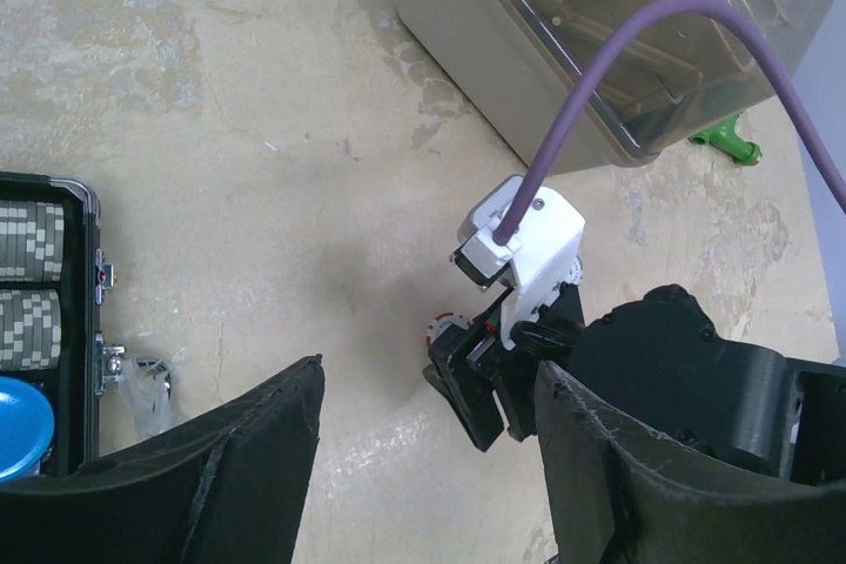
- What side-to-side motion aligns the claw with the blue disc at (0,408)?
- 20.3 cm left
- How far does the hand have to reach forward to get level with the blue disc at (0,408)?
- 3.2 cm
